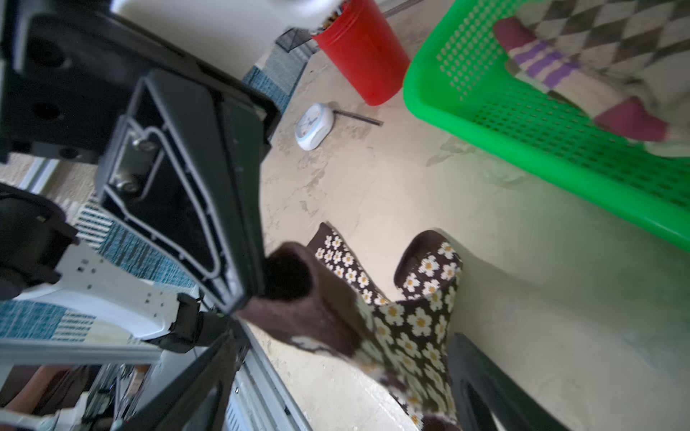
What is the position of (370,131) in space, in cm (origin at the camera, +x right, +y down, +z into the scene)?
(5.6, -14.3, 45.5)

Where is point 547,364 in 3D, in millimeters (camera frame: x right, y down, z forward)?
(170, 115, 198)

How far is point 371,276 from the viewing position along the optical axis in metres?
0.342

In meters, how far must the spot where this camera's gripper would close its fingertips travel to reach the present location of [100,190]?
0.122

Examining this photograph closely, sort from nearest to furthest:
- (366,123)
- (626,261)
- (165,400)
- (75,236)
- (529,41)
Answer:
(165,400) → (626,261) → (529,41) → (75,236) → (366,123)

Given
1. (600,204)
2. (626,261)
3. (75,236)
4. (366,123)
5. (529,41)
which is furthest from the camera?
(366,123)

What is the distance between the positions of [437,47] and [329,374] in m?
0.411

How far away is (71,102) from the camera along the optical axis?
8.9 cm

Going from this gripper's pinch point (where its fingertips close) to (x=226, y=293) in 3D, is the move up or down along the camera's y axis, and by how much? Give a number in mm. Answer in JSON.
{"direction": "up", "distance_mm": 24}

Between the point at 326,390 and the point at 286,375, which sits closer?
the point at 326,390

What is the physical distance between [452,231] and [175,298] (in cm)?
47.3

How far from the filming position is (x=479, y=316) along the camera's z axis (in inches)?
9.45

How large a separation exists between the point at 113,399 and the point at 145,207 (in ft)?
4.528

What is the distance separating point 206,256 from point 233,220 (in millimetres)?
20

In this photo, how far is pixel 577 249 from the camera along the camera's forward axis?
0.691 feet

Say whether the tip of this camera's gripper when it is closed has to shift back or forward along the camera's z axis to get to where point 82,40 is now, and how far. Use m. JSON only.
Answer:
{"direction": "back", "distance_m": 0.018}

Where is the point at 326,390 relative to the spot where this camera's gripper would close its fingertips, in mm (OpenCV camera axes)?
(-20, 171, 230)

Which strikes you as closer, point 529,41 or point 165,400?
point 165,400

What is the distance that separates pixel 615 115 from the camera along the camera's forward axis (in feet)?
0.630

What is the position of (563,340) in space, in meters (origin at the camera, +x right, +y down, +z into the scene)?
(0.182, 0.096, 0.197)

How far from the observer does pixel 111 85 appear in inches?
3.40

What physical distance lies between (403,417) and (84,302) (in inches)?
15.87

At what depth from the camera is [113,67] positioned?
0.275 ft

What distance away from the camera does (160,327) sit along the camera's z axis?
391 millimetres

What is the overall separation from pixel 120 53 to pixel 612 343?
1.072 feet

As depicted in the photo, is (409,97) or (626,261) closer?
(626,261)

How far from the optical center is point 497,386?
68 millimetres
